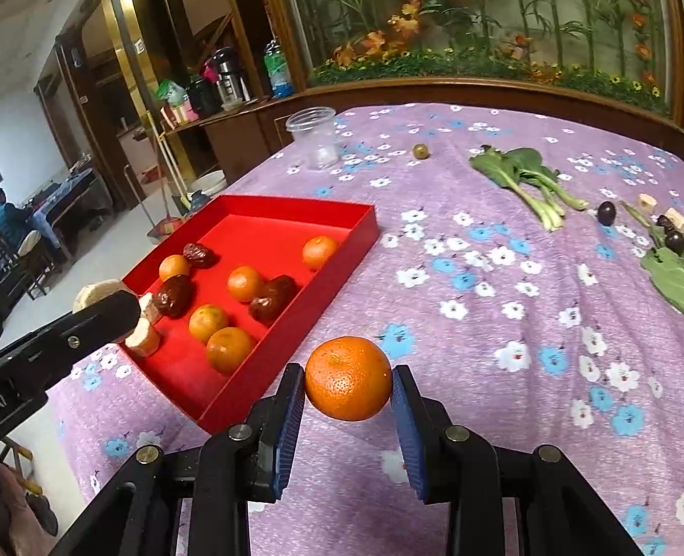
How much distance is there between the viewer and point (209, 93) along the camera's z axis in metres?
1.423

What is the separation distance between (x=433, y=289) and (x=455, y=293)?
0.018m

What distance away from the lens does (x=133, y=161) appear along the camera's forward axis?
3.494 metres

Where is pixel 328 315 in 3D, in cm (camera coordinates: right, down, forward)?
(-1.0, 2.9, 24.2)

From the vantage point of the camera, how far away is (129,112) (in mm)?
3415

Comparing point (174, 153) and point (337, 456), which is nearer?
point (337, 456)

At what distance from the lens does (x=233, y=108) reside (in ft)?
4.710

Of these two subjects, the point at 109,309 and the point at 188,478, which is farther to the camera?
the point at 109,309

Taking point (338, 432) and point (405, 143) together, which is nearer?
point (338, 432)

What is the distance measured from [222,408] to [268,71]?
1587 mm

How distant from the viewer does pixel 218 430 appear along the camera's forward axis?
0.166m

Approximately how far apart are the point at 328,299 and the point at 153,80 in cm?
216.5

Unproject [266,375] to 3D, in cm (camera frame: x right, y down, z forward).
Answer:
(-5.0, 6.4, 19.8)

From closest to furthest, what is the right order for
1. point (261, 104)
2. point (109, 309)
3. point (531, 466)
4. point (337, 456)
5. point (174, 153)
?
1. point (531, 466)
2. point (109, 309)
3. point (337, 456)
4. point (261, 104)
5. point (174, 153)

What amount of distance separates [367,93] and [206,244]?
3.901ft

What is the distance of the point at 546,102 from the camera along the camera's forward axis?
89.7 cm

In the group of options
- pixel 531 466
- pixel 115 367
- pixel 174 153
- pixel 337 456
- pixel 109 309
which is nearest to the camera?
pixel 531 466

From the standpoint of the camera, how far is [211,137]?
1566mm

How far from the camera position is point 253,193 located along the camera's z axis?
44.8 centimetres

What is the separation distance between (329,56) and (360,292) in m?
1.463

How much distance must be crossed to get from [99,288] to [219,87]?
1.865 meters

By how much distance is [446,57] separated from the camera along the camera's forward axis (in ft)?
3.399

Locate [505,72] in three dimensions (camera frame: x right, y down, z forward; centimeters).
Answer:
(65.8, -84.3, 94.8)
